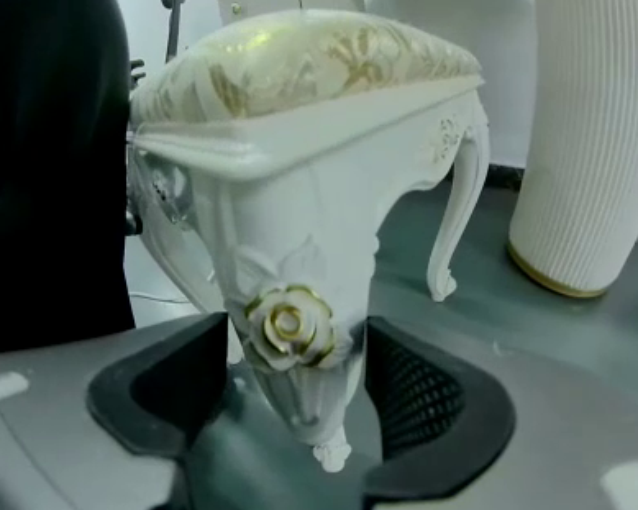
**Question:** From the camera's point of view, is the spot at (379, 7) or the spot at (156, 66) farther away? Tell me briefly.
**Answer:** The spot at (156, 66).

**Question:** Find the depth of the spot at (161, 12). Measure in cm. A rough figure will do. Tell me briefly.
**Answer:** 103 cm or so.

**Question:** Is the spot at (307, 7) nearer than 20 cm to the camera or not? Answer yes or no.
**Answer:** No

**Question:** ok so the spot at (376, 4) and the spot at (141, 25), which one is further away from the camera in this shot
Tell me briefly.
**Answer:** Probably the spot at (141, 25).

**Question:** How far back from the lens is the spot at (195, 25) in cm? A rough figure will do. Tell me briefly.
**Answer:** Around 98 cm.

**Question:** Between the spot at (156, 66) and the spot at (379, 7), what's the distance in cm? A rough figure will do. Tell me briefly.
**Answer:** It's about 198 cm.

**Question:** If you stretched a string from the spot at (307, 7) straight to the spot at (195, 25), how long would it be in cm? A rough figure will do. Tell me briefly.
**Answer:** approx 131 cm

